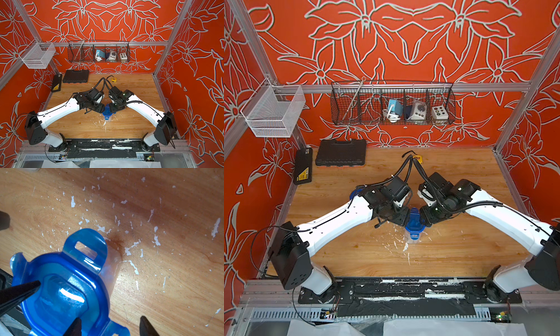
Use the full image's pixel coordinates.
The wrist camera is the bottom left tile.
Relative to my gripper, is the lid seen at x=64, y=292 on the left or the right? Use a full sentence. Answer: With the gripper as reference, the lid seen at x=64, y=292 sits to the left.
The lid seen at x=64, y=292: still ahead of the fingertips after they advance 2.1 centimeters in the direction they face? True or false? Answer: False
